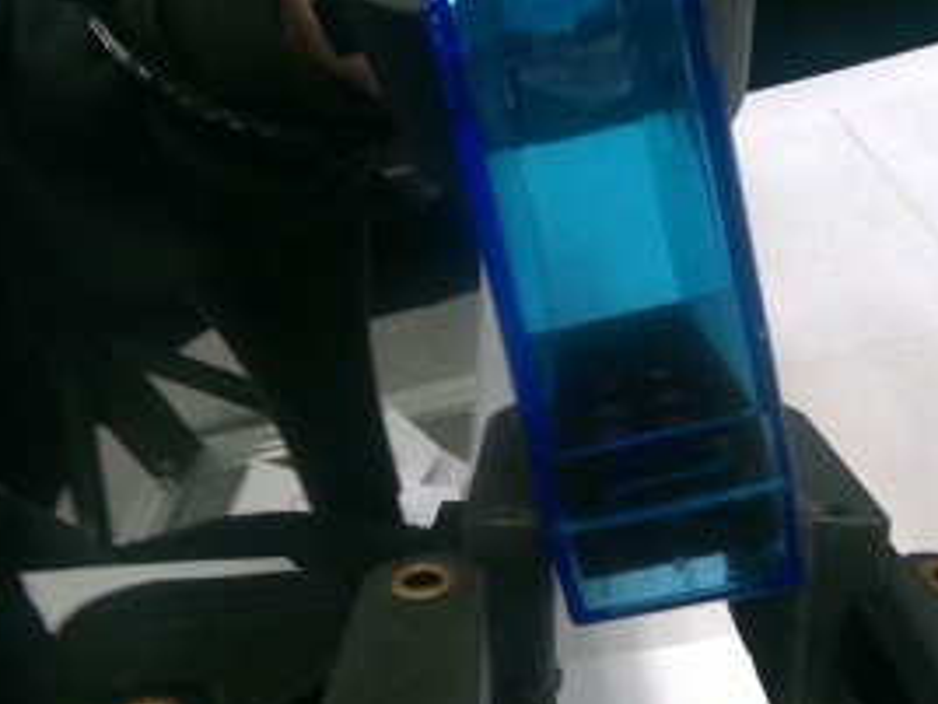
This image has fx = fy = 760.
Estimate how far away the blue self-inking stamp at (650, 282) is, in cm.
7.3
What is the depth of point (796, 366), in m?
0.276
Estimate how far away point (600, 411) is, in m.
0.079
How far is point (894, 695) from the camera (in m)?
0.070
